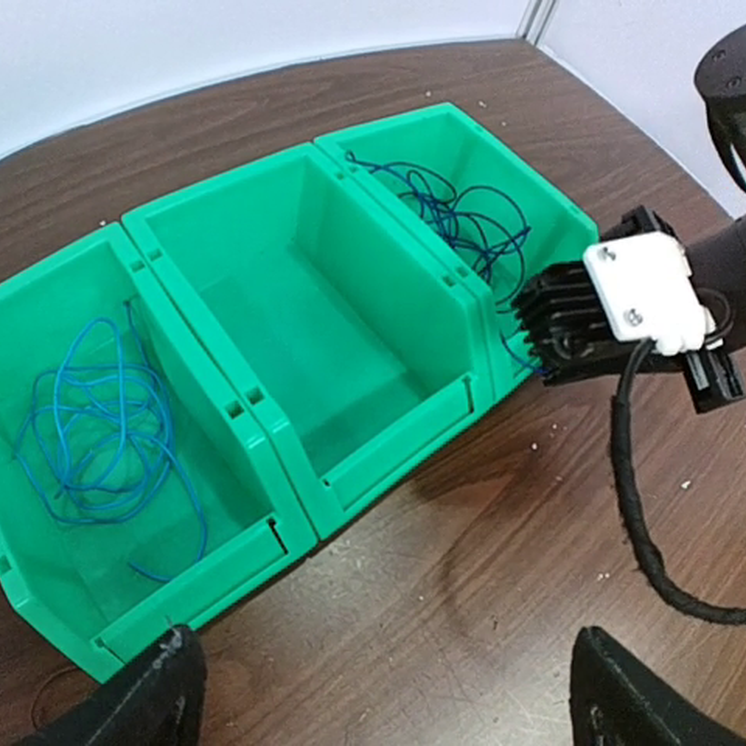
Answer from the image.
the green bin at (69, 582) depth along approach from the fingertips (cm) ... 8
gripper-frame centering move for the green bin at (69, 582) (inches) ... left: 6, down: 3
